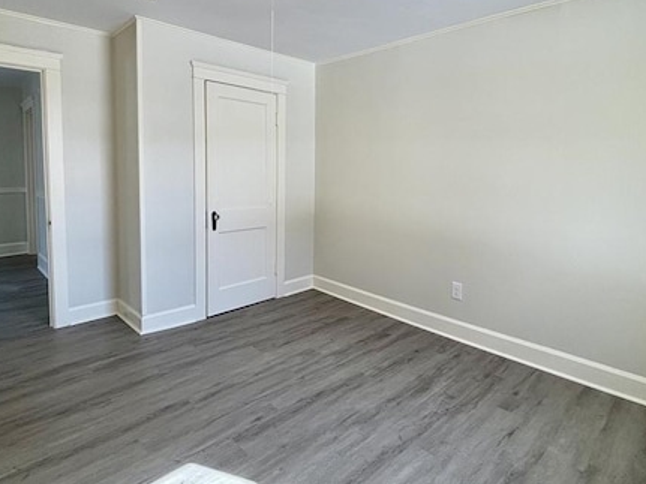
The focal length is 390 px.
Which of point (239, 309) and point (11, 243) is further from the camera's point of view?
point (11, 243)

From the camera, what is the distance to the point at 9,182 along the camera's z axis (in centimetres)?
602

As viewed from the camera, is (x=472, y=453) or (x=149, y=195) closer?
(x=472, y=453)

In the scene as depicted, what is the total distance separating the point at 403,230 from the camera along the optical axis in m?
3.54

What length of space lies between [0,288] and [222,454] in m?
3.95

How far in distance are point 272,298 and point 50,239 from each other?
6.60ft

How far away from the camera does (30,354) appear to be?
3.03 meters

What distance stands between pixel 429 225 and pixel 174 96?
2.39 metres

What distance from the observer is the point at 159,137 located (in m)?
3.19

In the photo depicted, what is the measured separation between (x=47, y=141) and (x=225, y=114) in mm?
1406

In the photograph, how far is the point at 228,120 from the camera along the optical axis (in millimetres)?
3555

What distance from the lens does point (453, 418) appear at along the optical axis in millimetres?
2301

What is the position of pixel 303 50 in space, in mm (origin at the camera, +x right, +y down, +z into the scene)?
(-182, -1863, 3612)

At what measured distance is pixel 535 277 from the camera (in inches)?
108

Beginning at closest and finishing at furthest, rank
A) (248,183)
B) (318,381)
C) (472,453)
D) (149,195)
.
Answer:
(472,453) → (318,381) → (149,195) → (248,183)

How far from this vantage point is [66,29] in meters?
3.10

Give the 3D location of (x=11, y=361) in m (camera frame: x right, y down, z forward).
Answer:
(-2.14, 0.80, 2.93)

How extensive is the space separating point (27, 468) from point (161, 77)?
2.60 meters

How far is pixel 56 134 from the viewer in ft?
10.4

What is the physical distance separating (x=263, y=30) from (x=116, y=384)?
2.79 meters

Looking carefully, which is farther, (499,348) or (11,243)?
(11,243)

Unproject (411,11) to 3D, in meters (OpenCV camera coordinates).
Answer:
(0.63, -1.65, 2.60)

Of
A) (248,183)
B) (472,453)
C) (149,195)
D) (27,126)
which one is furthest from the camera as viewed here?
(27,126)
